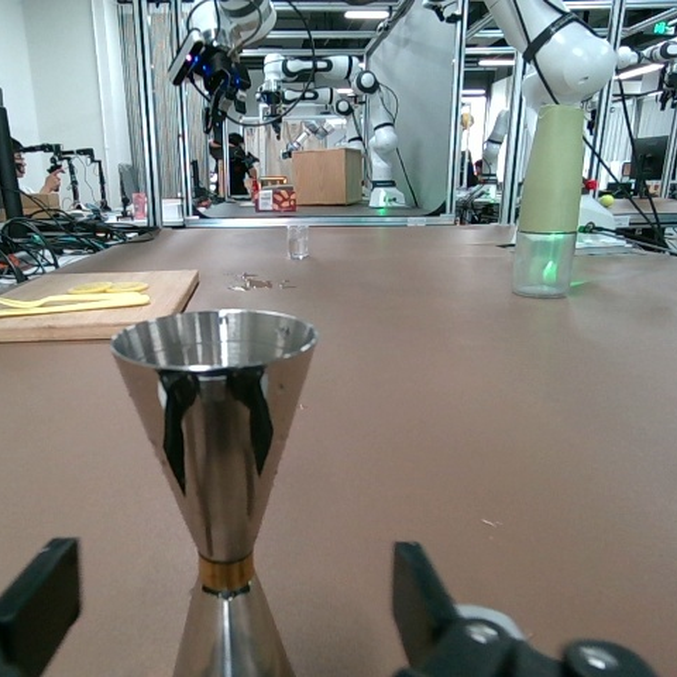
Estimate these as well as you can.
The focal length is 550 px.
- what's the in-plane offset to the jigger at pixel column 215, row 425 from the tool tip's line
Reply in plain English.
- Getting the TCP in line with the jigger at pixel column 215, row 425 takes 0.3 cm to the left and 4.6 cm up.
